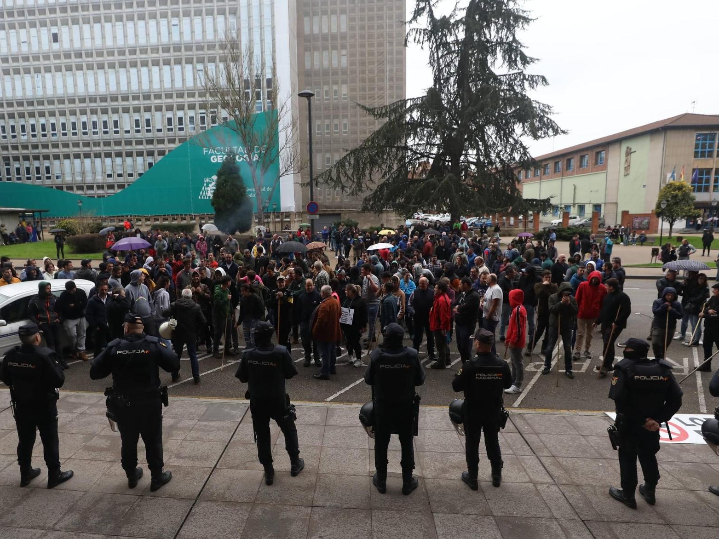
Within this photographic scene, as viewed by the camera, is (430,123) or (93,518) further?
(430,123)

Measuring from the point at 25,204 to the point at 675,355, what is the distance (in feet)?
217

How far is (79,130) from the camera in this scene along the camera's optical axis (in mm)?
54985

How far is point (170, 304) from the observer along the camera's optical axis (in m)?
9.08

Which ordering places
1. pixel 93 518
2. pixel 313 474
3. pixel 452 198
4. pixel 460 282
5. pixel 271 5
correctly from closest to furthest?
pixel 93 518, pixel 313 474, pixel 460 282, pixel 452 198, pixel 271 5

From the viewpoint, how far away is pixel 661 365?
180 inches

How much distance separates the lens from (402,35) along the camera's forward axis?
6477 cm

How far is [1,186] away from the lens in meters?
55.4

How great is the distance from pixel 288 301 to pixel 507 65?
70.8ft

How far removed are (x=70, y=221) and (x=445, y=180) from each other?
89.2 feet

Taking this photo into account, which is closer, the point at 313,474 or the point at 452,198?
the point at 313,474

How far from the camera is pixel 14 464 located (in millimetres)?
5130

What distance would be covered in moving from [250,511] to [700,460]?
509 cm

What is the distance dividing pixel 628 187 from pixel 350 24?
39739mm

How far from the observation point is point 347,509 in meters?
4.52

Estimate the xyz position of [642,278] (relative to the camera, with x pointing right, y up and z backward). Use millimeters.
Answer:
(11948, -405, -21362)

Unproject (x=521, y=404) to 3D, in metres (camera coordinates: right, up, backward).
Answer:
(2.44, -2.04, -7.43)

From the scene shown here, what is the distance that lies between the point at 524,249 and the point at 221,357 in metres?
12.5

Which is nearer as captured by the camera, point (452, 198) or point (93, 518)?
point (93, 518)

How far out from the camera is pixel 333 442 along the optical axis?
5924 millimetres

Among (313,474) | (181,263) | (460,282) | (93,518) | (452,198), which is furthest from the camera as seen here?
(452,198)

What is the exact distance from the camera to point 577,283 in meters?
11.0

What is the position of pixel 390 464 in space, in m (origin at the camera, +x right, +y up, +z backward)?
(0.34, -2.21, -5.41)
